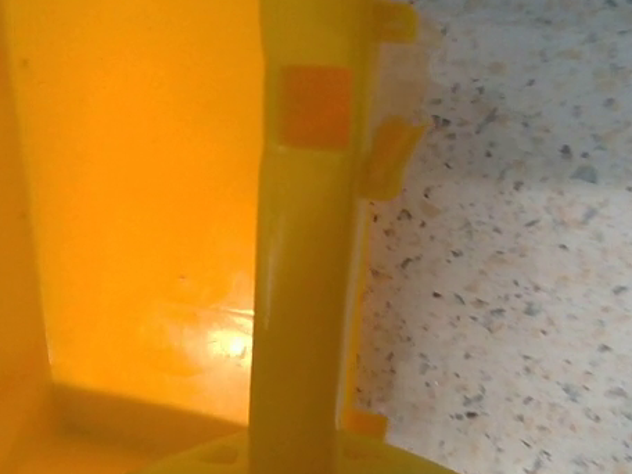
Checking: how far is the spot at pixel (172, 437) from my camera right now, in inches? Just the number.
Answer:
6.5
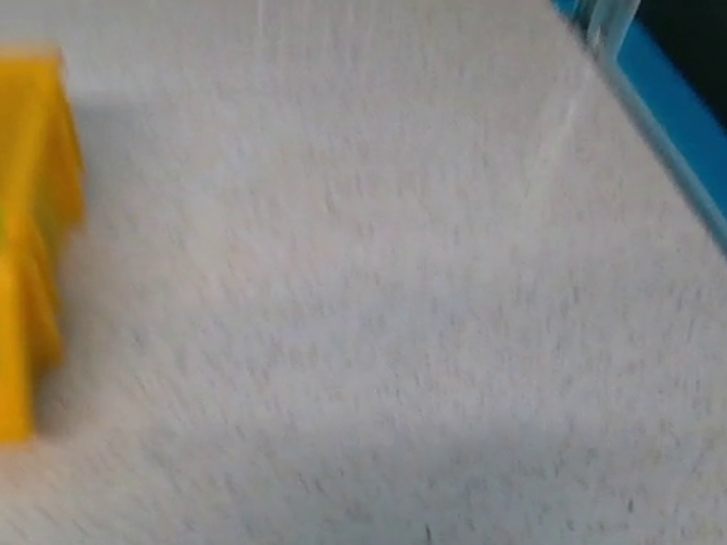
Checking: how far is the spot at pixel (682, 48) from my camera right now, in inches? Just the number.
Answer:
21.8
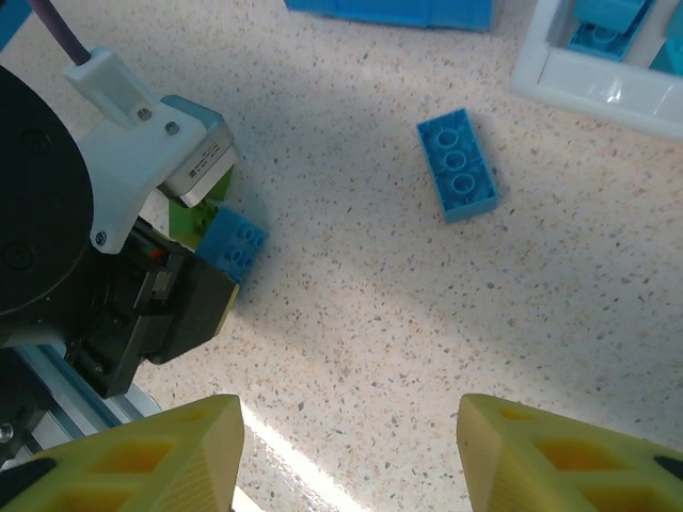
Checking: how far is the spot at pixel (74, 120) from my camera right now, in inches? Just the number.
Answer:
15.3
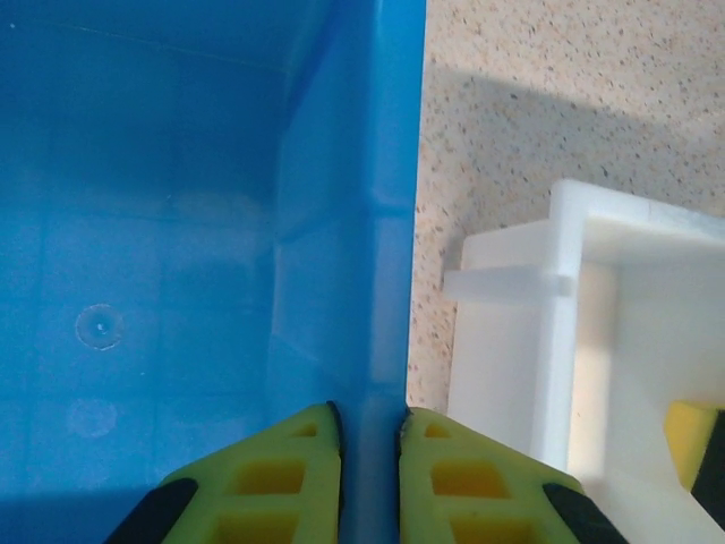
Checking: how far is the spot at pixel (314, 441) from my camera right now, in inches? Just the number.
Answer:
2.9
